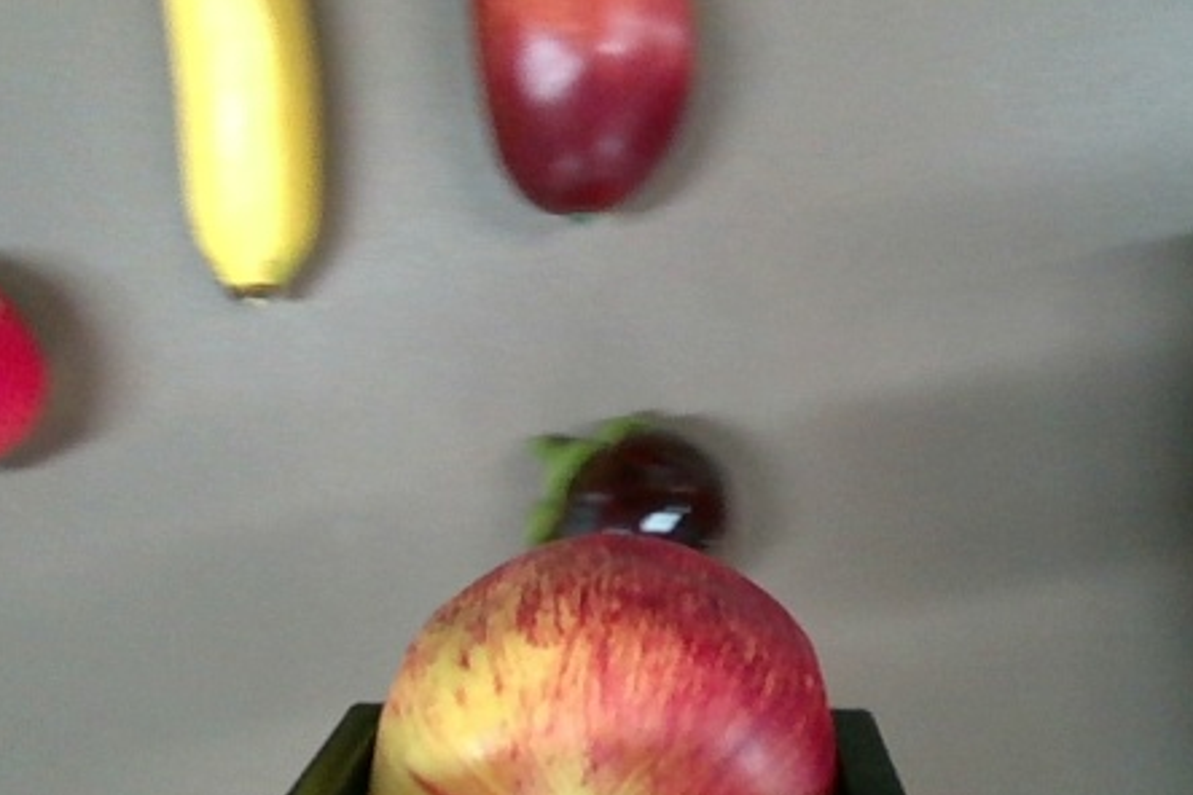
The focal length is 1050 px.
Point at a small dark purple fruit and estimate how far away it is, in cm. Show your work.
Position in the image: (640, 479)
Opposite edges: (546, 477), (723, 485)
Apparent size = sqrt((723 - 546)^2 + (485 - 477)^2) = 177 px
Physical size: about 5.6 cm
Distance = focal length * physical size / apparent size = 1050 * 5.6 / 177 = 33.2 cm
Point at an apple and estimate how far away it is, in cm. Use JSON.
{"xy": [603, 793], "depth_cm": 12.7}
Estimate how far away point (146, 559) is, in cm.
37.3
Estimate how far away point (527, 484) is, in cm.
36.2
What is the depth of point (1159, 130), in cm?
33.3
